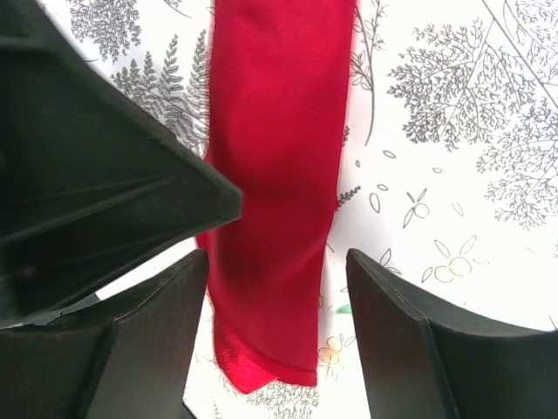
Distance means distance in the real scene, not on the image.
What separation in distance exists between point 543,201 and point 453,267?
0.045m

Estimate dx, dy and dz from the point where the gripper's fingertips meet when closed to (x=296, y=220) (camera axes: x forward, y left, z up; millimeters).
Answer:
(12, -10, 16)

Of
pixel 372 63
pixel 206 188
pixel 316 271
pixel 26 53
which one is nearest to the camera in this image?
pixel 26 53

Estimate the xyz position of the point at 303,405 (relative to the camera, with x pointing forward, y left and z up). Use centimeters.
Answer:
(22.0, -1.6, -12.4)

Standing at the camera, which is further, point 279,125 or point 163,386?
point 279,125

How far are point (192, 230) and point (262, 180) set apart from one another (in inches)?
1.82

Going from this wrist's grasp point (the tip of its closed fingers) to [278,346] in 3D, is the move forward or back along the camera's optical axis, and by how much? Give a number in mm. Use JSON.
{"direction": "forward", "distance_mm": 26}

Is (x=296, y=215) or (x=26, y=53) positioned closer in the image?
(x=26, y=53)

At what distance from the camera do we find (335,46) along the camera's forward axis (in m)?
0.143

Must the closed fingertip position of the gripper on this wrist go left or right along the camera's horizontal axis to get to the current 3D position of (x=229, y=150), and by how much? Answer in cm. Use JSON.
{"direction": "left", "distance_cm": 2.1}

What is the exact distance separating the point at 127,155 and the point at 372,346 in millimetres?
94

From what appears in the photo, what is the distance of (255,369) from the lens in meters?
0.181

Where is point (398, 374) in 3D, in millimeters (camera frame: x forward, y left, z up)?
(85, -30, -40)

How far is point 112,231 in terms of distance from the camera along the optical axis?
103 millimetres

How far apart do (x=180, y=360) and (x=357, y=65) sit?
135 mm

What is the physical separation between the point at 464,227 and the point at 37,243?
0.517ft

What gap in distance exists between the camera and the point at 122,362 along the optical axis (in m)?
0.071

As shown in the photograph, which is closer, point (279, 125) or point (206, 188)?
point (206, 188)

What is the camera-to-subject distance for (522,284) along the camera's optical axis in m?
0.148

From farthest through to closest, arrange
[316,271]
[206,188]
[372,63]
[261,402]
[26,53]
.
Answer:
[261,402] > [316,271] > [372,63] > [206,188] > [26,53]

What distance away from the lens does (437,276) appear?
0.161 m

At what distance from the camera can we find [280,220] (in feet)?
0.528

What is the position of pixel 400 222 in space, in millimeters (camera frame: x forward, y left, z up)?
(161, -57, -4)

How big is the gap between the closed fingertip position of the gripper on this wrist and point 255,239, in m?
0.019

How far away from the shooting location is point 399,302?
0.289 ft

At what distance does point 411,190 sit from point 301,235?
0.178 feet

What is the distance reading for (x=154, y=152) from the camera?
3.98 inches
